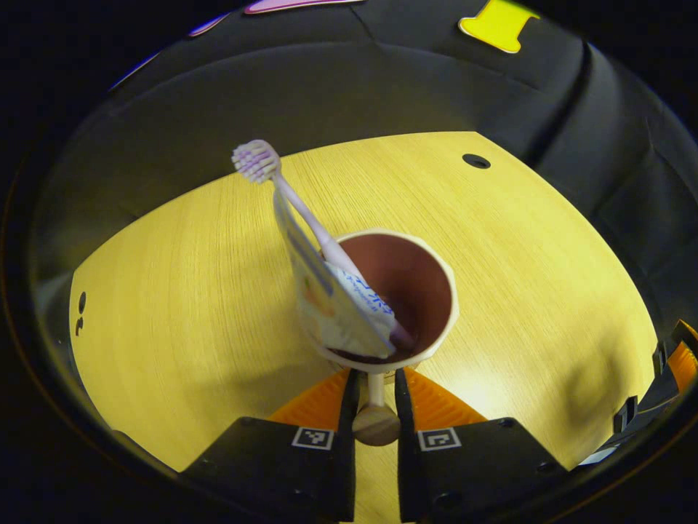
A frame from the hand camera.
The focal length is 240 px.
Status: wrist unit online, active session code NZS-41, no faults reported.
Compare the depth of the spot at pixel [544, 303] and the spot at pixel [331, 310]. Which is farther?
That's the spot at pixel [544, 303].
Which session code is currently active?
Session code NZS-41
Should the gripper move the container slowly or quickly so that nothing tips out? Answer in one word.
Slowly
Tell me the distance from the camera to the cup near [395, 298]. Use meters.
Somewhere near 0.167 m.
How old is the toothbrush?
I can't tell its age from a photo.
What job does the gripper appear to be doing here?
It seems to be gripping the handle of a cup that holds a toothbrush and a tube, perhaps to move it.
